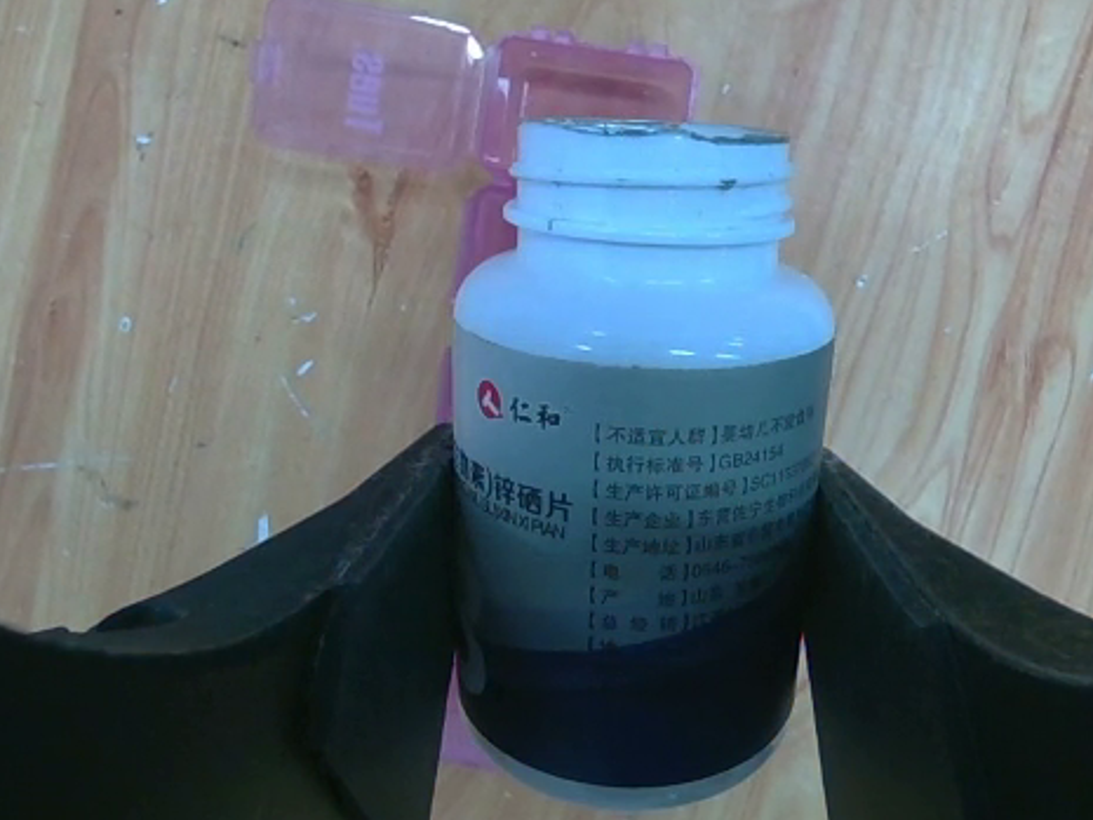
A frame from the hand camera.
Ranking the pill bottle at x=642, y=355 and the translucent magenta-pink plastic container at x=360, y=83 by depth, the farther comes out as the translucent magenta-pink plastic container.
